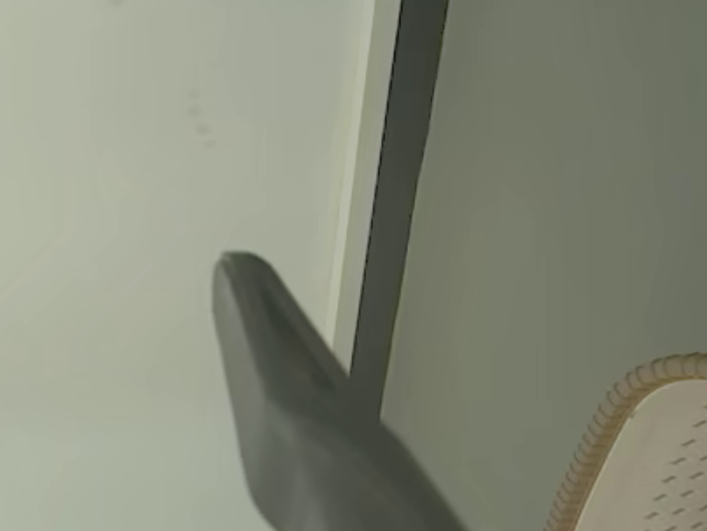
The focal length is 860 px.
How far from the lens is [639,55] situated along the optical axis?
607 millimetres

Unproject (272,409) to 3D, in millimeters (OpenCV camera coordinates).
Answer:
(-8, 15, 90)

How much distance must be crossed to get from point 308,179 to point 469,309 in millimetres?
174

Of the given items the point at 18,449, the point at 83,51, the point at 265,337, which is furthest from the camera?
the point at 18,449

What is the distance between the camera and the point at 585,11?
639mm

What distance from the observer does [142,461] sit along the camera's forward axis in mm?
802

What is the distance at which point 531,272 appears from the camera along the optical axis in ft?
2.353

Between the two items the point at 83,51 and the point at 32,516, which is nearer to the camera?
the point at 83,51

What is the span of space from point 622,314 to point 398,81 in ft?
0.774

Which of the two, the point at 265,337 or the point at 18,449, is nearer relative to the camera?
the point at 265,337

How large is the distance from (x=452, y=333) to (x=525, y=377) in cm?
9.0

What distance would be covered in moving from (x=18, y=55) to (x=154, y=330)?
0.274m

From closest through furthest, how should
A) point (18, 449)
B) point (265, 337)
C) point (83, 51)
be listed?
point (265, 337) → point (83, 51) → point (18, 449)

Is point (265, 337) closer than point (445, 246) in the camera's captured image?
Yes

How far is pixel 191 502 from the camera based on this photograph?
0.852m

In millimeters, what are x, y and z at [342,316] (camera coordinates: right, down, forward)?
(-12, 45, 813)

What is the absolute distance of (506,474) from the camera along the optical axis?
0.775 meters

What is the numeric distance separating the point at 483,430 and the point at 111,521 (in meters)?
0.355

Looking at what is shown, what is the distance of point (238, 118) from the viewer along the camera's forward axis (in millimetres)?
683

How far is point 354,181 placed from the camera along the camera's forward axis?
75.4 centimetres

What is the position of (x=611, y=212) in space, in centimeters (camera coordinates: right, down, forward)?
(16.3, -3.5, 64.4)

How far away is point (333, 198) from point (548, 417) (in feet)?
0.777

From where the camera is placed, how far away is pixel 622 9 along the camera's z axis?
61.2 cm
